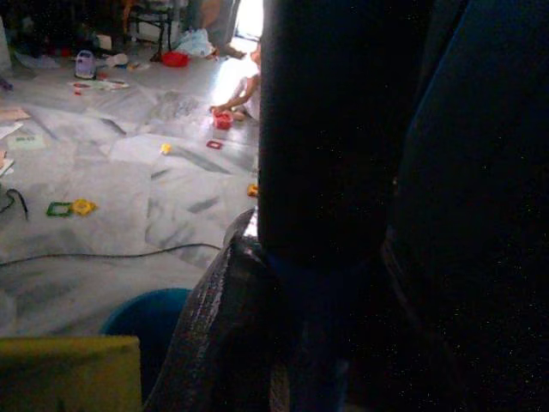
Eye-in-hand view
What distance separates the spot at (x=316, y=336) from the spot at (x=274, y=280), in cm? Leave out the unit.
1.5
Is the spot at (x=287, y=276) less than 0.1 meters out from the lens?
yes
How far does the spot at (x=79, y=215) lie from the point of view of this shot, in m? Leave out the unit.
1.256
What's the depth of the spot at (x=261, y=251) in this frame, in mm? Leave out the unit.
67
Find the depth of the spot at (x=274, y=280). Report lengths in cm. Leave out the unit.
6.7
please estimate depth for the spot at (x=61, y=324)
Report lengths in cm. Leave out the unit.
91.9
